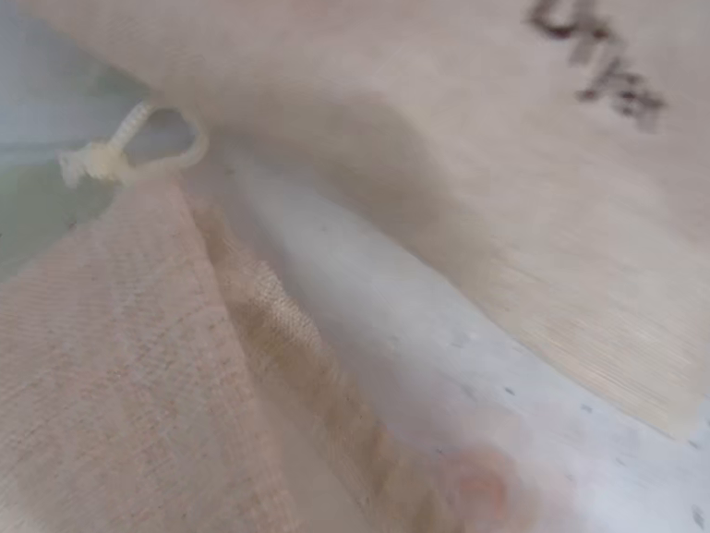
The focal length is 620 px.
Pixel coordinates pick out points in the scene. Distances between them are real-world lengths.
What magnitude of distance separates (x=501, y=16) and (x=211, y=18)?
0.190 ft

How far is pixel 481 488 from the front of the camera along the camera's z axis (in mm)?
201

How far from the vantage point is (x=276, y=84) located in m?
0.13

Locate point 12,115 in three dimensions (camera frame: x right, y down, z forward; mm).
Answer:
(-94, -38, 165)

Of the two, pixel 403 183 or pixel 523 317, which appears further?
pixel 523 317

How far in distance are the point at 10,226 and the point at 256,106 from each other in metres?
0.08

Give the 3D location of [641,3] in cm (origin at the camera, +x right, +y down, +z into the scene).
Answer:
(5.9, -5.1, 14.2)

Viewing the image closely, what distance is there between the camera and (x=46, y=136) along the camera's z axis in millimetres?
167

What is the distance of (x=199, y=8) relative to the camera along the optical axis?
130 mm

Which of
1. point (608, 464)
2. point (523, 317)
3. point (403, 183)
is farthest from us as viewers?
point (608, 464)

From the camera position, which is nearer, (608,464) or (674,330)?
(674,330)

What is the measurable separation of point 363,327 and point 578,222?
0.07 metres

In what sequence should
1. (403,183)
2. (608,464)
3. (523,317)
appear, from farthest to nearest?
(608,464) > (523,317) > (403,183)

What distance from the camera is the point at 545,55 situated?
0.438ft

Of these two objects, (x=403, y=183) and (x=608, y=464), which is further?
(x=608, y=464)

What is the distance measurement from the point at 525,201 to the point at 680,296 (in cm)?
5.8

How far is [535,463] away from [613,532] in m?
0.04

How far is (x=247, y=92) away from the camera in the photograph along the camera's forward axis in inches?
5.23

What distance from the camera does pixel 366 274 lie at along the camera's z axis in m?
0.19

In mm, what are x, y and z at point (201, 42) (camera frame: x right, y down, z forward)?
(-33, -43, 130)

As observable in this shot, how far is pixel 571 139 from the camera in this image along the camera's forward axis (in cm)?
14.2

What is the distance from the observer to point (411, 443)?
19.4cm

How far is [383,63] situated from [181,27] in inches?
1.68
